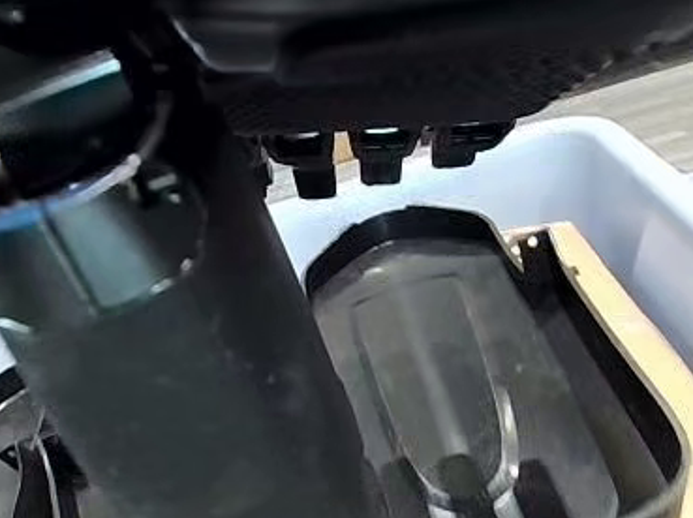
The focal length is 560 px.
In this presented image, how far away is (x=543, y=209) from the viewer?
41.4 centimetres

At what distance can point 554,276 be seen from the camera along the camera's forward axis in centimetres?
29.2

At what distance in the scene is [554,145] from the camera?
15.64 inches

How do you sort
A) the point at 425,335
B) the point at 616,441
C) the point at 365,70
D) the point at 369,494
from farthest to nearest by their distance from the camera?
the point at 425,335 > the point at 616,441 > the point at 369,494 > the point at 365,70

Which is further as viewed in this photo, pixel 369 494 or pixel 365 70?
pixel 369 494

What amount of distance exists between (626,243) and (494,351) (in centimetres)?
11.8

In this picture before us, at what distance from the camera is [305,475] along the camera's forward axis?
0.080m

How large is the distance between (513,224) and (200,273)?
0.382m

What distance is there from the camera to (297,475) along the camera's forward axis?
0.079 metres

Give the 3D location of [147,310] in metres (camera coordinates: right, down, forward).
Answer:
(-0.022, 0.006, 0.063)

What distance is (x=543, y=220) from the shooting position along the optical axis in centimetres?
41.7

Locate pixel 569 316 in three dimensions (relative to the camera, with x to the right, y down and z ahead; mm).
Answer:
(105, 28, 271)

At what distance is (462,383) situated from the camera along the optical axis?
0.867 feet

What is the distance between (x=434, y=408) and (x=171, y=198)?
0.714 feet

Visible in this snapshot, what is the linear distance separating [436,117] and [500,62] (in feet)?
0.035

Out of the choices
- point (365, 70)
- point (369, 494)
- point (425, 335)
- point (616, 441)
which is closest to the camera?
point (365, 70)

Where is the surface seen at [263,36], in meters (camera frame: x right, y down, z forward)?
(-0.008, -0.021, 0.056)

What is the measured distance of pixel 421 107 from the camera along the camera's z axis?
0.065 m

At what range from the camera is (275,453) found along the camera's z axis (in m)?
0.076

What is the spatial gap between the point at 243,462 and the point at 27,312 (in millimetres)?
33

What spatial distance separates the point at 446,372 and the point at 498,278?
2.91 inches

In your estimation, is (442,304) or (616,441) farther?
(442,304)

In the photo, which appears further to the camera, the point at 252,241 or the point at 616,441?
the point at 616,441
